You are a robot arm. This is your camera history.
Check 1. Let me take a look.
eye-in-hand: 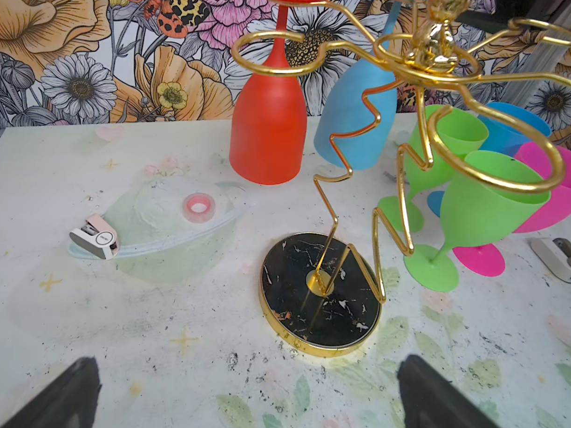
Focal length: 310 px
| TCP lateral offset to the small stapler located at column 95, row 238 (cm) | left: 20 |
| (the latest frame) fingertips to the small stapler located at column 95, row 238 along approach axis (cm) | 29 |
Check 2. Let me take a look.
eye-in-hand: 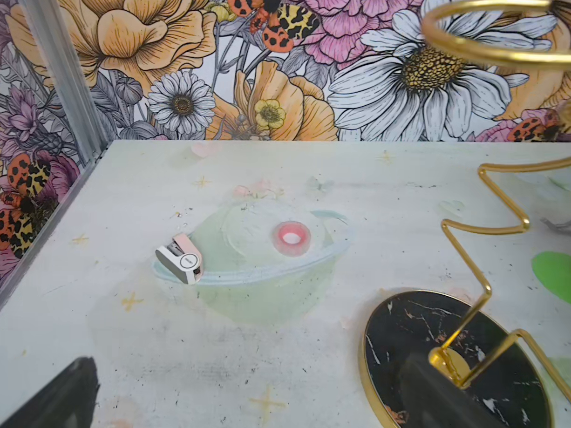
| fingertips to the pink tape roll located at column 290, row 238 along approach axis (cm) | 30 |
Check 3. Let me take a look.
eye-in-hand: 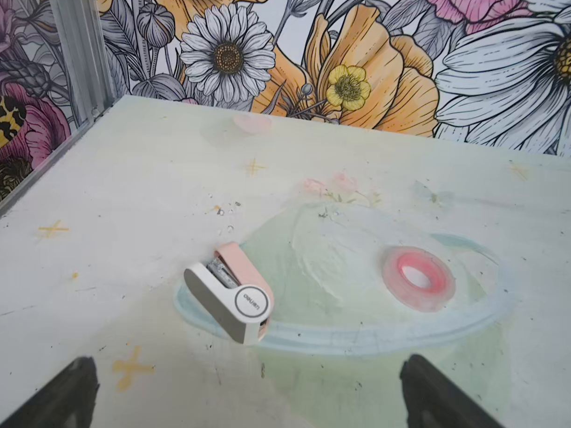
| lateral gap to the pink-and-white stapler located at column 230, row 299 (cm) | left: 1 |
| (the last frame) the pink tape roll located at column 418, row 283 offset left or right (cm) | right: 13 |
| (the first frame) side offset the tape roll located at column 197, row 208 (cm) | left: 8 |
